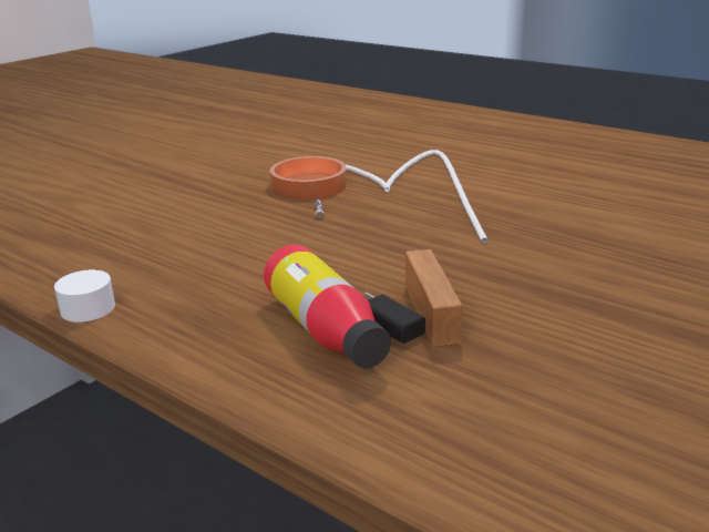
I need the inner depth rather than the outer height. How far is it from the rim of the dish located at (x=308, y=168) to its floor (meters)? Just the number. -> 0.02
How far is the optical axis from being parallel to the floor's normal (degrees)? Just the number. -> 63
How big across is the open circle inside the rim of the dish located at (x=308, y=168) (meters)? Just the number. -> 0.07
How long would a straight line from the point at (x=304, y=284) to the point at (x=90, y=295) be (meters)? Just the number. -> 0.17
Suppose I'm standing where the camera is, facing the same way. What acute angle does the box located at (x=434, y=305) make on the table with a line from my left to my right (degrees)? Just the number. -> 82
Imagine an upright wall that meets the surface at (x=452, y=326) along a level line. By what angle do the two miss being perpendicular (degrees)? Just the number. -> 90
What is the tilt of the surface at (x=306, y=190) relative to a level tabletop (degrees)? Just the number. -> 87
